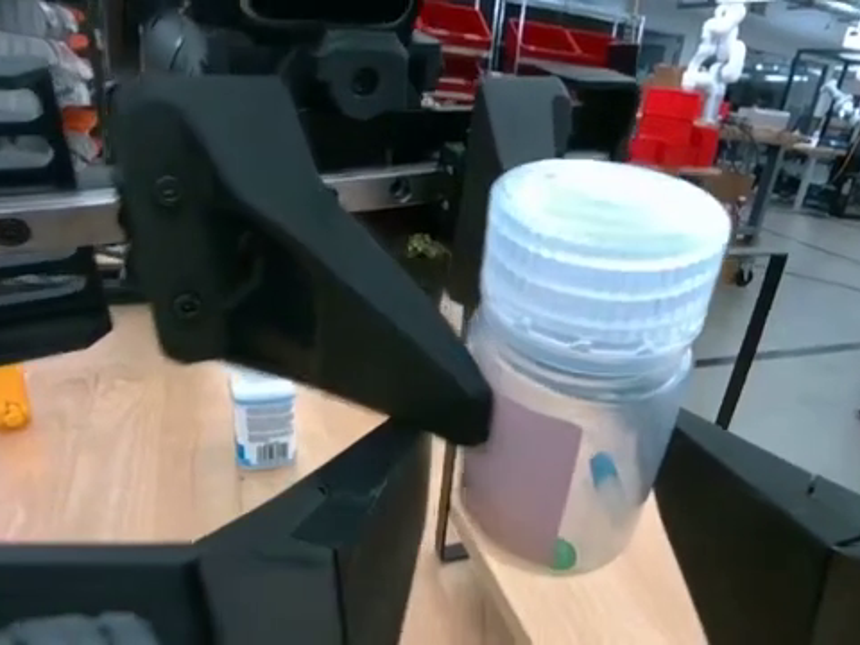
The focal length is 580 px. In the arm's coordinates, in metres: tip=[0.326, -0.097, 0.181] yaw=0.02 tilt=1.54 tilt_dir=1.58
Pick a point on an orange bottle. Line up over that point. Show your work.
Orange bottle: at (15, 421)
Where the gripper would land: (537, 423)
Offset right in the image ≈ -0.303 m
Offset up in the image ≈ 0.237 m
Image right, in the arm's axes = (cos(yaw), sin(yaw)) = (cos(0.02), sin(0.02)) = (1.000, 0.020)
Image up, in the arm's axes = (-sin(yaw), cos(yaw)) = (-0.020, 1.000)
Move = offset right × image right + offset up × image up = -0.303 × (1.000, 0.020) + 0.237 × (-0.020, 1.000) = (-0.308, 0.231) m
Goal = tip + move = (0.326, -0.097) + (-0.308, 0.231) = (0.018, 0.134) m
Distance to move = √((-0.308)² + 0.231²) = 0.385 m
Lined up before the move (within 0.02 m)? 0.385 ≥ 0.02, so no
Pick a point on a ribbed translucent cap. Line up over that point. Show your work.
Ribbed translucent cap: at (608, 232)
Where the gripper would land: (537, 423)
Offset right in the image ≈ 0.001 m
Offset up in the image ≈ -0.023 m (measured in the arm's xy plane; from this camera angle, the point appears above the landing spot)
Image right, in the arm's axes = (cos(yaw), sin(yaw)) = (cos(0.02), sin(0.02)) = (1.000, 0.020)
Image up, in the arm's axes = (-sin(yaw), cos(yaw)) = (-0.020, 1.000)
Move = offset right × image right + offset up × image up = 0.001 × (1.000, 0.020) + (-0.023) × (-0.020, 1.000) = (0.001, -0.023) m
Goal = tip + move = (0.326, -0.097) + (0.001, -0.023) = (0.327, -0.120) m
Distance to move = √(0.001² + (-0.023)²) = 0.023 m
Lined up before the move (within 0.02 m)? 0.023 ≥ 0.02, so no
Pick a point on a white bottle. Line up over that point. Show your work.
White bottle: at (260, 391)
Where the gripper would land: (537, 423)
Offset right in the image ≈ -0.133 m
Offset up in the image ≈ 0.221 m
Image right, in the arm's axes = (cos(yaw), sin(yaw)) = (cos(0.02), sin(0.02)) = (1.000, 0.020)
Image up, in the arm's axes = (-sin(yaw), cos(yaw)) = (-0.020, 1.000)
Move = offset right × image right + offset up × image up = -0.133 × (1.000, 0.020) + 0.221 × (-0.020, 1.000) = (-0.137, 0.218) m
Goal = tip + move = (0.326, -0.097) + (-0.137, 0.218) = (0.189, 0.121) m
Distance to move = √((-0.137)² + 0.218²) = 0.257 m
Lined up before the move (within 0.02 m)? 0.257 ≥ 0.02, so no
